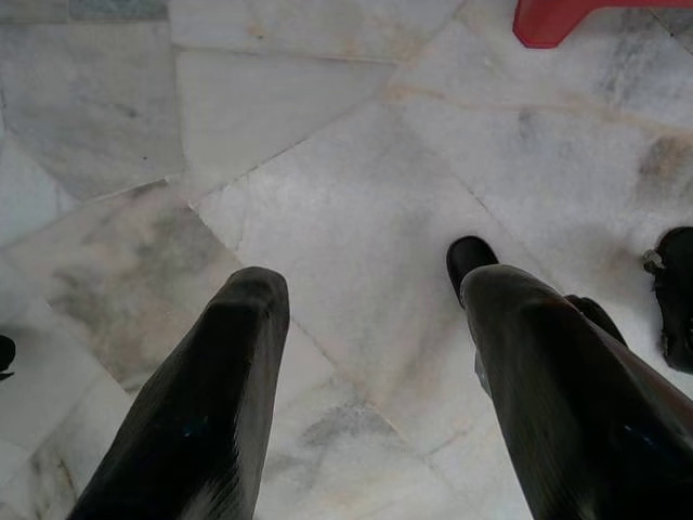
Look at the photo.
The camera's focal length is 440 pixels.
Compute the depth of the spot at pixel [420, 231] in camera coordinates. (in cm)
~65.5 cm
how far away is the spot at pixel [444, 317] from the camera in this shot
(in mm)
~662 mm
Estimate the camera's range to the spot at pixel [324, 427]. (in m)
~0.703 m
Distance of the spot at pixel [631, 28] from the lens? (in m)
~0.599 m
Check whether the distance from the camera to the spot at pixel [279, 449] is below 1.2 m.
Yes
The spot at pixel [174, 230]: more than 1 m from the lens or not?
No
